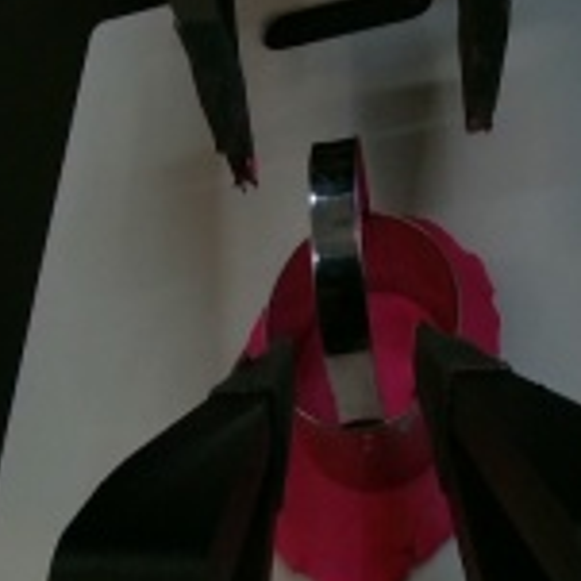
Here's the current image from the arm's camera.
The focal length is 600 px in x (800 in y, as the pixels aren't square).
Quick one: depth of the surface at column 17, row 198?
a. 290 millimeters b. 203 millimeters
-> a
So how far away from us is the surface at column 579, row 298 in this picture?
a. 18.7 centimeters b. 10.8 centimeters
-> a
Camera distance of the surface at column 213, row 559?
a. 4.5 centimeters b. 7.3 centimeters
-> b
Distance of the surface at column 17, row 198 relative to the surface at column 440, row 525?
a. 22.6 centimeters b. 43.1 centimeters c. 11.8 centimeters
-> a
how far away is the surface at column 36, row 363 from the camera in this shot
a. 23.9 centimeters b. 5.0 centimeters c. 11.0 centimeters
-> a
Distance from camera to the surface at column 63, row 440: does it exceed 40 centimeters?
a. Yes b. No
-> b
